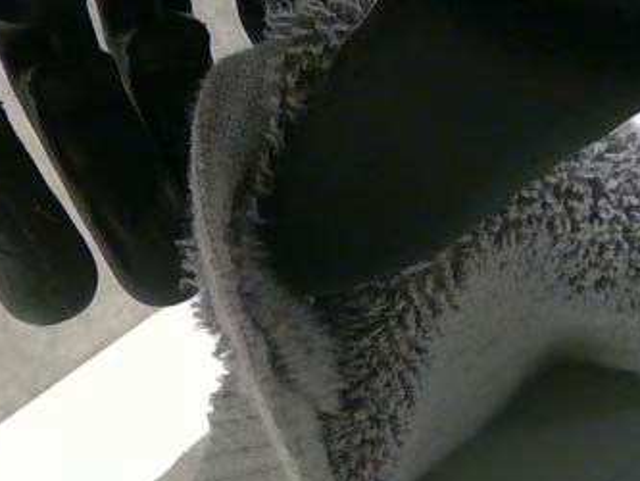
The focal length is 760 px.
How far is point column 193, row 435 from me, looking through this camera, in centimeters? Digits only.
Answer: 46.7
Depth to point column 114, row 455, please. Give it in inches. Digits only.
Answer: 19.7
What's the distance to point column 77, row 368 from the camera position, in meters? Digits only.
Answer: 0.708
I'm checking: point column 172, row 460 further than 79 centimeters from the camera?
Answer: no
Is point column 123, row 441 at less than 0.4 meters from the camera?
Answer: no
